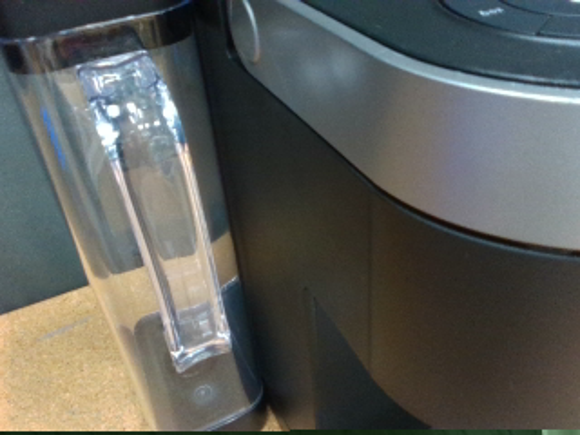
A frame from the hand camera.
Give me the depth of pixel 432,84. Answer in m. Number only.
0.110
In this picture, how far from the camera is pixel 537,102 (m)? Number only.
0.101
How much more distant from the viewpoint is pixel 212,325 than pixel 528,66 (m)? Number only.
0.143
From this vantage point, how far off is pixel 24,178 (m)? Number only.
0.448
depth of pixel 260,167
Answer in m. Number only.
0.218
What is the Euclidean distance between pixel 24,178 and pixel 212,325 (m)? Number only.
0.280
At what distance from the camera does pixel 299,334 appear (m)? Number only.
0.253
